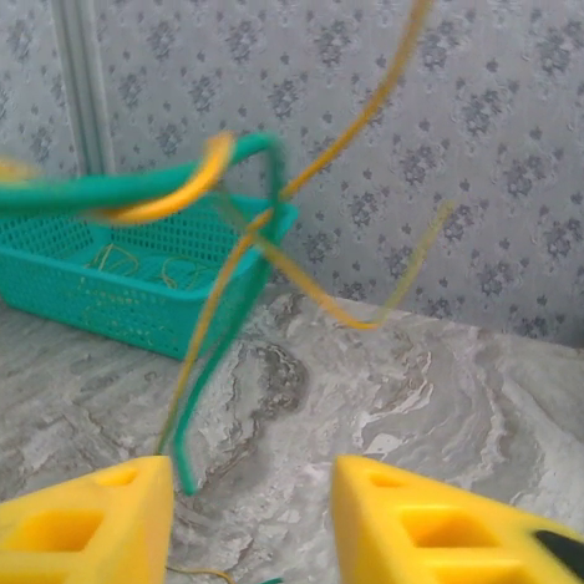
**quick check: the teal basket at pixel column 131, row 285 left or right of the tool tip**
left

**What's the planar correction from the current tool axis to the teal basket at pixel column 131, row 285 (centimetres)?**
left by 10.8, then down by 11.0

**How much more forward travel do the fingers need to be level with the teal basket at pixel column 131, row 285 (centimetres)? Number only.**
33.9

